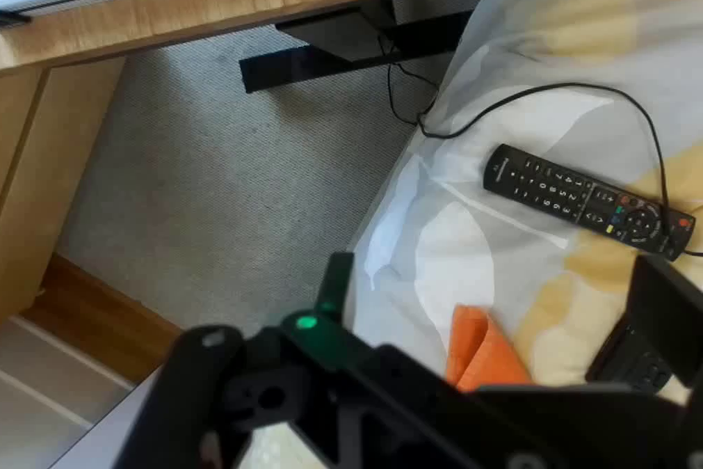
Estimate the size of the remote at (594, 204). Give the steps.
Actual size ≈ 21.2 cm
Edge pixels: (487, 163), (688, 241)
Size in the image = sqrt((688 - 487)^2 + (241 - 163)^2) = 216 px
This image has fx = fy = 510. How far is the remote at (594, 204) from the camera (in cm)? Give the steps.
Depth = focal length * actual size / size in the image = 510 * 21.2 / 216 = 50.1 cm
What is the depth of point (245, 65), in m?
1.25
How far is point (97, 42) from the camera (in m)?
0.45
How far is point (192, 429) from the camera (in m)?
0.08
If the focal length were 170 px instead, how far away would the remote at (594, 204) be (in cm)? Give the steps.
Depth = focal length * actual size / size in the image = 170 * 21.2 / 216 = 16.7 cm
